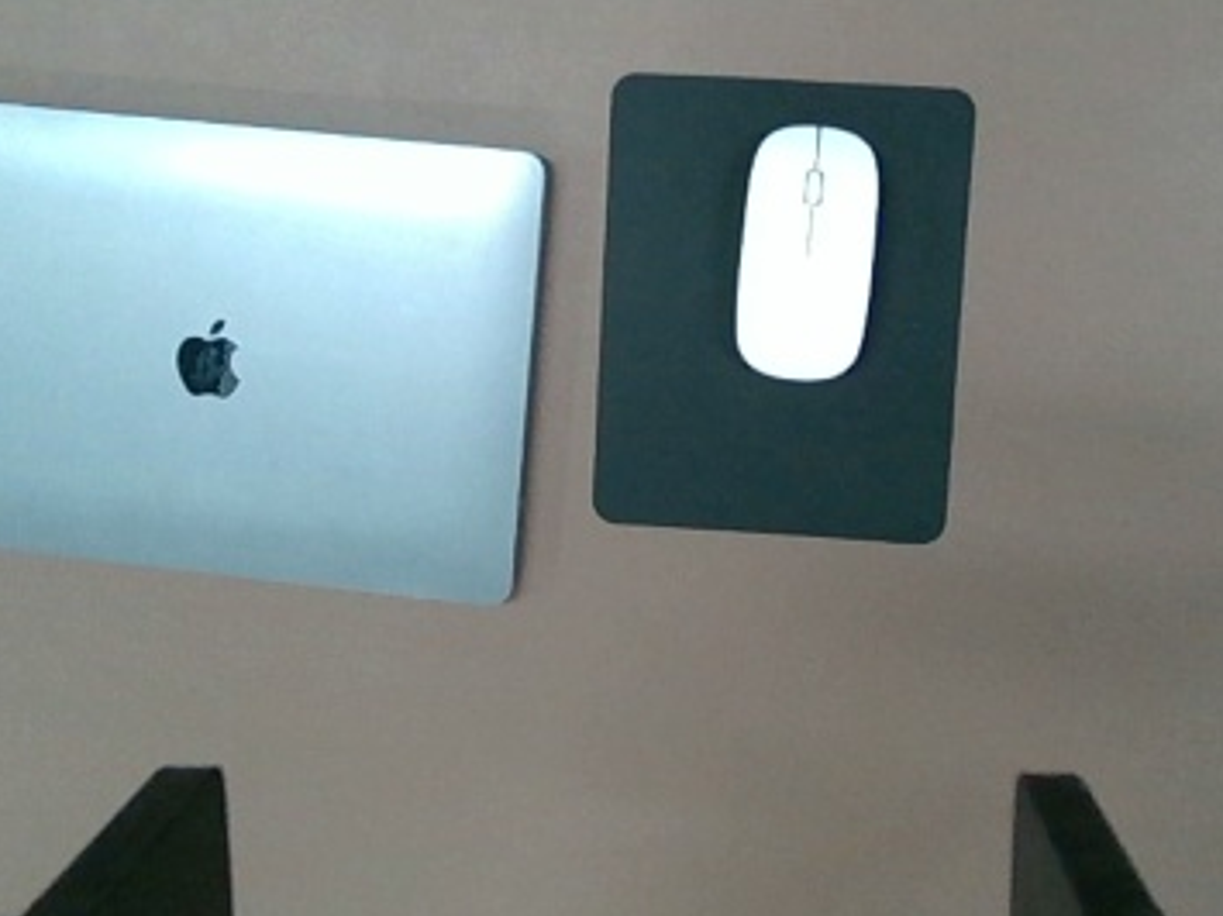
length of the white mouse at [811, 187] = 115 mm
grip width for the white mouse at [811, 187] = 59 mm
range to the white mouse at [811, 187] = 599 mm
